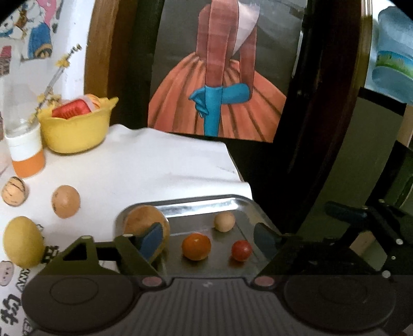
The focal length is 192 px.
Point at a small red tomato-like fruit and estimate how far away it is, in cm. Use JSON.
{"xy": [241, 250], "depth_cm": 20.3}
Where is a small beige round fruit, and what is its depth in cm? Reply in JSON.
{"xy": [224, 221], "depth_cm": 24.1}
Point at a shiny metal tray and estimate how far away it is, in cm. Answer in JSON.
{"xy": [232, 201], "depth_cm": 29.3}
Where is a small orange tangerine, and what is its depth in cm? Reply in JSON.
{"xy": [196, 246], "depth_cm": 19.9}
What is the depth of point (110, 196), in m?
0.275
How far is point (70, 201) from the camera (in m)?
0.211
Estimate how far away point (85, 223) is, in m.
0.217
